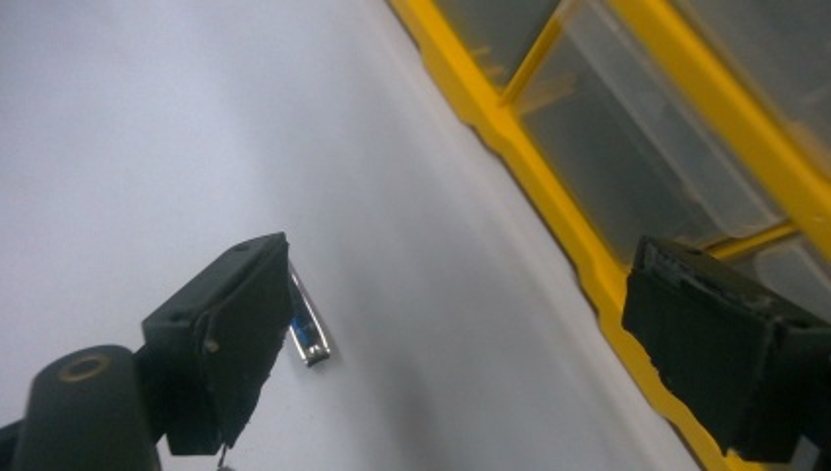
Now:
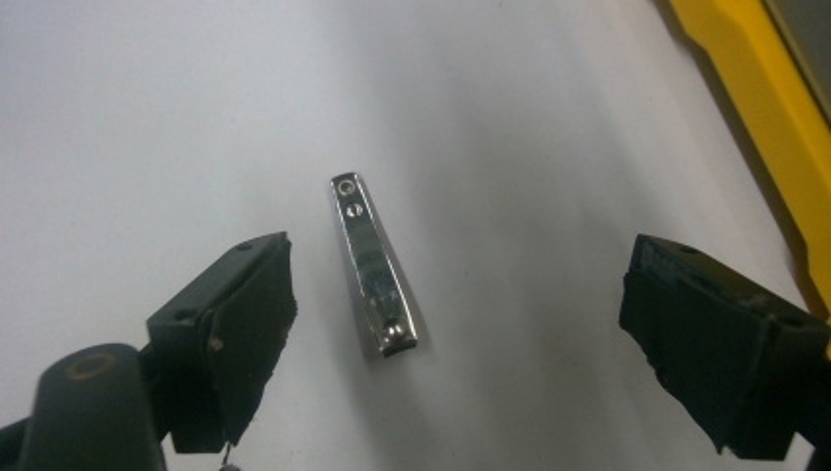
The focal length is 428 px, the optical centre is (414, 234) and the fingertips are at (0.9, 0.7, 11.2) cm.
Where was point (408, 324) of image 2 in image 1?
[323, 344]
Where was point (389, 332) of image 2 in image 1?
[310, 350]
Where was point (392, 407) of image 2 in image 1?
[316, 405]
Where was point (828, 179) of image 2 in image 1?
[573, 224]
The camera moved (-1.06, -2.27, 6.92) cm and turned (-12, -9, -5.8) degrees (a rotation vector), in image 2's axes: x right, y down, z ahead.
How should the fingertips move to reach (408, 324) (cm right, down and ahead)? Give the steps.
In image 1: (323, 344)
Lens distortion: small
Corrected for the turn = (323, 344) rotated by (12, 9, 5.8) degrees = (388, 245)
Shift in y = 245 - 324 = -79 px
Pixels from centre = 245 - 234 = 11 px
Depth = (focal length * move down - pixels from centre * move ahead) / shift = (428 * (-2.27) - 11 * 6.92) / (-79) = (-971.56 - 76.12) / (-79) = -1047.68 / (-79) = 13.3 cm
Right of the camera = (x - centre x) * depth / focal length = (408 - 414) * 13.3 / 428 = -0.2 cm
Down from the camera = (y - centre y) * depth / focal length = (324 - 234) * 13.3 / 428 = 2.8 cm
Offset = (right, down, depth) - fingertips = (-0.2, 2.8, 13.3) - (0.9, 0.7, 11.2) = (-1.1, 2.1, 2.1) cm
Between the fingers? no
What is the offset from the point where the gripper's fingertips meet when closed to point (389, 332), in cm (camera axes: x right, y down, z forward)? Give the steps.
In image 1: (310, 350)
Lens distortion: small
Corrected for the turn = (310, 350) rotated by (12, 9, 5.8) degrees = (375, 249)
Shift in y = 249 - 332 = -83 px
Pixels from centre = 249 - 234 = 15 px
Depth = (focal length * move down - pixels from centre * move ahead) / shift = (428 * (-2.27) - 15 * 6.92) / (-83) = (-971.56 - 103.8) / (-83) = -1075.36 / (-83) = 13.0 cm
Right of the camera = (x - centre x) * depth / focal length = (389 - 414) * 13.0 / 428 = -0.8 cm
Down from the camera = (y - centre y) * depth / focal length = (332 - 234) * 13.0 / 428 = 3.0 cm
Offset = (right, down, depth) - fingertips = (-0.8, 3.0, 13.0) - (0.9, 0.7, 11.2) = (-1.7, 2.3, 1.8) cm
Between the fingers? no
